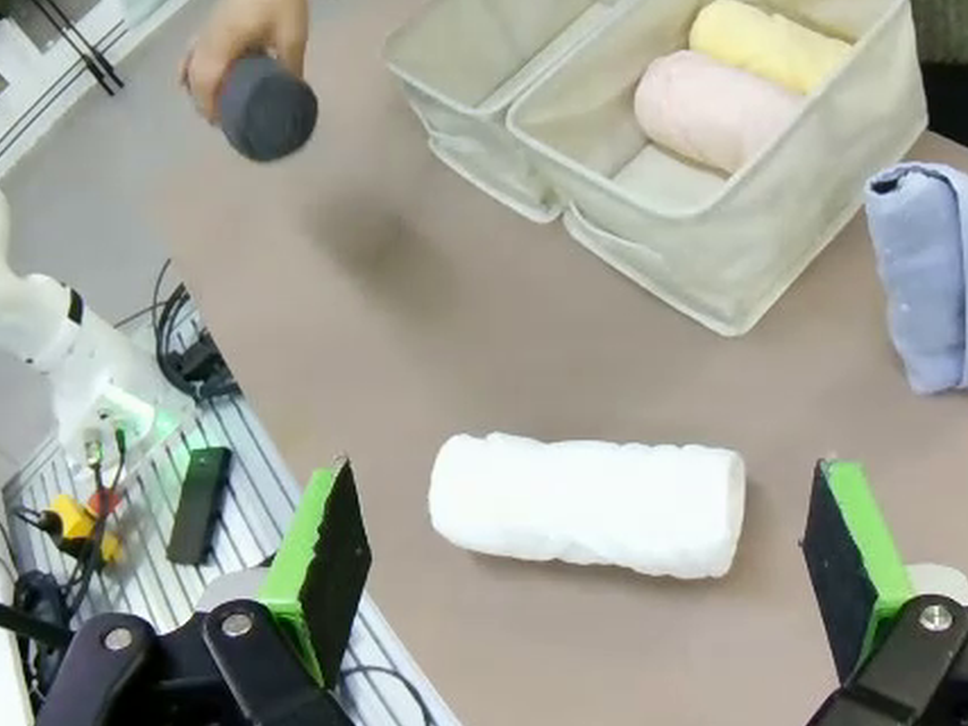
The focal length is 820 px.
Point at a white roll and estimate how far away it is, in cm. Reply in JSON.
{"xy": [654, 511], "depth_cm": 47.4}
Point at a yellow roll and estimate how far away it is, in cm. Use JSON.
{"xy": [744, 37], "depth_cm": 69.0}
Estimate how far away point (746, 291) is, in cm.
58.7
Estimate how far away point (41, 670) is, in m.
0.795
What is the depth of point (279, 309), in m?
0.828
